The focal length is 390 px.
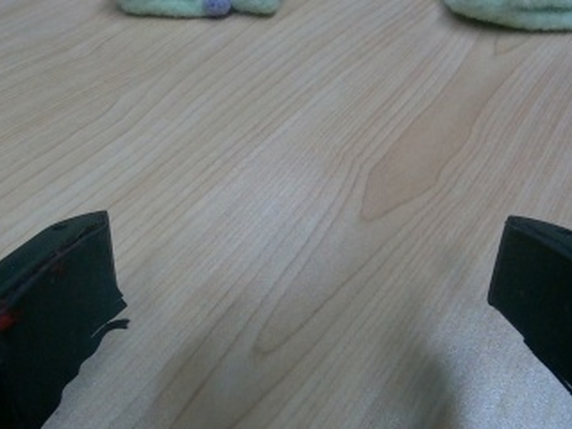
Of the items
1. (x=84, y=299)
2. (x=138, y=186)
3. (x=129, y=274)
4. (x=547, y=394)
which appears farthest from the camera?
(x=138, y=186)

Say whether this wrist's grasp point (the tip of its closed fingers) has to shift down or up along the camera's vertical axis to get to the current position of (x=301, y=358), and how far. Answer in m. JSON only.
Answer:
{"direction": "down", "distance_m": 0.033}

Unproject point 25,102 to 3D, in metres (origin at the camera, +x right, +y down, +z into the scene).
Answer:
(-0.128, -0.055, 0.183)

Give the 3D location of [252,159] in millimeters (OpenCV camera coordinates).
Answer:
(-14, -22, 157)

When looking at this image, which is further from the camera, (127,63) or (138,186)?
(127,63)

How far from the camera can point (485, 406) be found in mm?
102

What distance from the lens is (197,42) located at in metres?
0.213

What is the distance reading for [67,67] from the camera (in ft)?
0.659

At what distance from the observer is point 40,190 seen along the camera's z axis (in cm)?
14.8

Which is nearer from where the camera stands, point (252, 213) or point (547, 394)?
point (547, 394)

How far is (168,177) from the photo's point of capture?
15.1 cm

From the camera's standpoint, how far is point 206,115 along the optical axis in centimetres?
17.4

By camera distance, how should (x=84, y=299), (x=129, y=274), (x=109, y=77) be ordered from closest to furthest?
(x=84, y=299) → (x=129, y=274) → (x=109, y=77)

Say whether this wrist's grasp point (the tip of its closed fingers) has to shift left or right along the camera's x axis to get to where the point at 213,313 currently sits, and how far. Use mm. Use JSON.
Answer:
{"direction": "left", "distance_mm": 26}

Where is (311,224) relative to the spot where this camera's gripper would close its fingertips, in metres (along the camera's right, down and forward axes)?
(0.005, -0.004, 0.024)

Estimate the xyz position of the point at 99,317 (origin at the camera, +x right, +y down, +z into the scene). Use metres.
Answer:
(-0.040, 0.022, 0.080)

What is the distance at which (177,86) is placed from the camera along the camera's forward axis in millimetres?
188

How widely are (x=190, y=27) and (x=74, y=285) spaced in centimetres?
19.5

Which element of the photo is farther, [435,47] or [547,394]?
[435,47]

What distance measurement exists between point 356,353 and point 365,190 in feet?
0.200

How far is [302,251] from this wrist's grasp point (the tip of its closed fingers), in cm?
1.7

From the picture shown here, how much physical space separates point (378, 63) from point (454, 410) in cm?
15.8

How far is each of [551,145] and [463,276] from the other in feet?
0.254

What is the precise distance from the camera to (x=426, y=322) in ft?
0.380

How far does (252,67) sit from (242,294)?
0.125 m

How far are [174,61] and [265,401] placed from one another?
0.566 ft

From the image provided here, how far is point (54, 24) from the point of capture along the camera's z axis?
0.755ft
